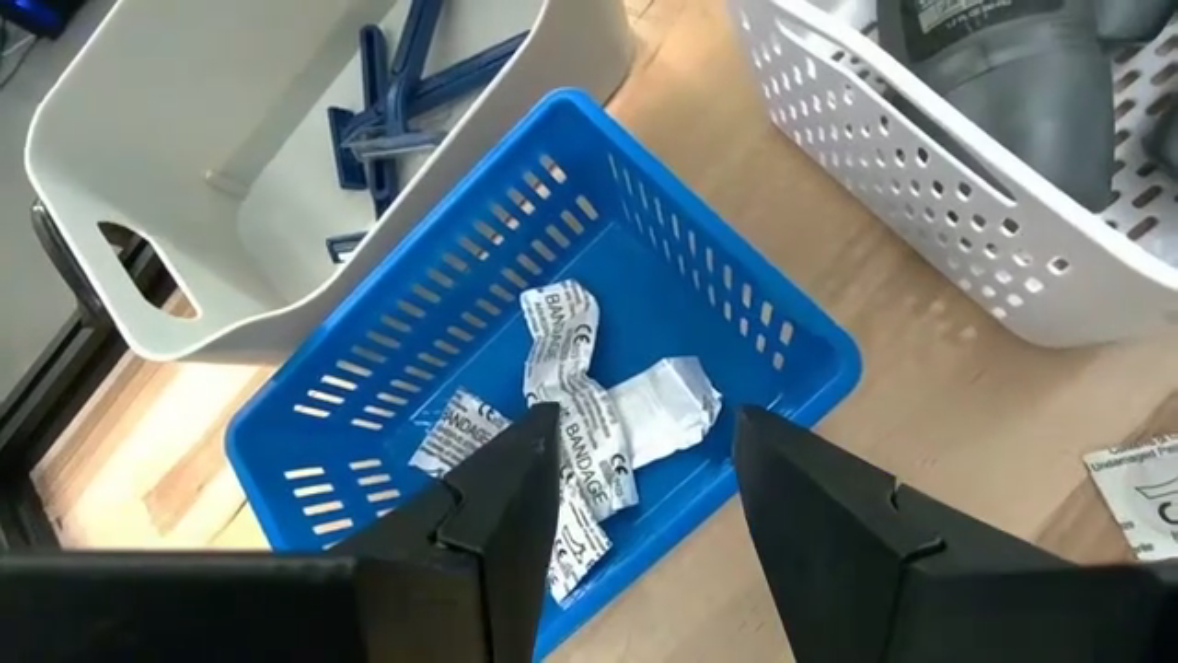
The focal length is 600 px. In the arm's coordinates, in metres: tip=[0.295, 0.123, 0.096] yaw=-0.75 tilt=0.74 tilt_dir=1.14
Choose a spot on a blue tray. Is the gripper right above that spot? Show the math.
Blue tray: pixel (773, 315)
Spot straight below the gripper: (699, 482)
Gap right in the image ≈ 0.025 m
Gap up in the image ≈ 0.036 m
Image right, in the arm's axes = (cos(yaw), sin(yaw)) = (cos(-0.75), sin(-0.75)) = (0.732, -0.682)
Image up, in the arm's axes = (-sin(yaw), cos(yaw)) = (0.682, 0.732)
Move = gap right * image right + gap up * image up = 0.025 * (0.732, -0.682) + 0.036 * (0.682, 0.732) = (0.043, 0.009) m
Target = tip + move = (0.295, 0.123) + (0.043, 0.009) = (0.338, 0.132) m
Distance to move = sqrt(0.043^2 + 0.009^2) = 0.044 m
Lined up (within 0.02 m)? 0.044 >= 0.02, so no
